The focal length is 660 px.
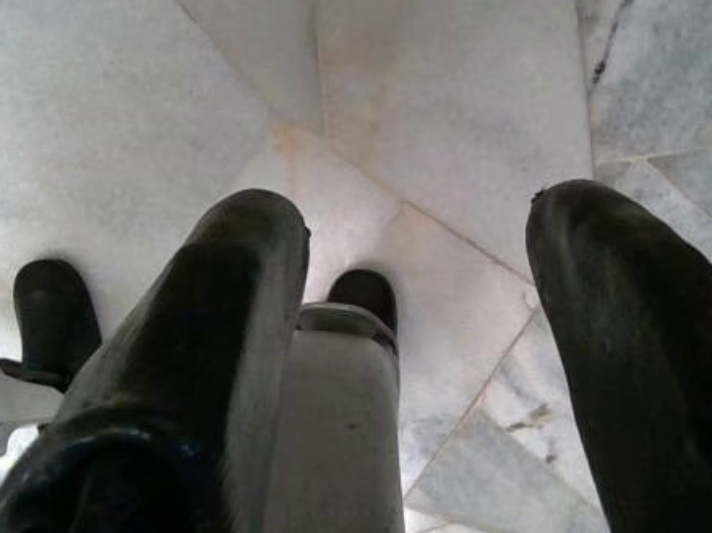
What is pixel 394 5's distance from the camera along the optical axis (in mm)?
621

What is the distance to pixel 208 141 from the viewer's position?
641mm

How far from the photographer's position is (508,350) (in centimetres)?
63.6

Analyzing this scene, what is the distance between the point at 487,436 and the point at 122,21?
540 mm

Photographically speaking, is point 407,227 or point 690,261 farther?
point 407,227

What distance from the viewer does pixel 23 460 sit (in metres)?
0.08

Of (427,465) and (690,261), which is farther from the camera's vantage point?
(427,465)

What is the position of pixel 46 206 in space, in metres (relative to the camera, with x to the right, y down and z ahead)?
(-0.303, -0.059, 0.655)

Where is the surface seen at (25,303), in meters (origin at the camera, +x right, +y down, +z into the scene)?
(-0.317, 0.036, 0.643)

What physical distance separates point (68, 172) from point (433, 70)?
1.209 ft

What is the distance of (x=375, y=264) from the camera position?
638mm

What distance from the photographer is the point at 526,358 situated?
0.64 meters

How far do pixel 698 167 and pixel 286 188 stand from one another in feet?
1.32

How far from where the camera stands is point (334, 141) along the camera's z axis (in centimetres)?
63.2

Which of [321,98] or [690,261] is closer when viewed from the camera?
[690,261]

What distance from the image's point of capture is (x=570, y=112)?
617mm

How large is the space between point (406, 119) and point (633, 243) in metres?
0.57

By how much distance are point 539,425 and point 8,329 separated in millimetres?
536

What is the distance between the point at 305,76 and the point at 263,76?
41mm

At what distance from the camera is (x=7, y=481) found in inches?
3.04

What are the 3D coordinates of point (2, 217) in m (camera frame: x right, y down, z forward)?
(-0.347, -0.048, 0.659)
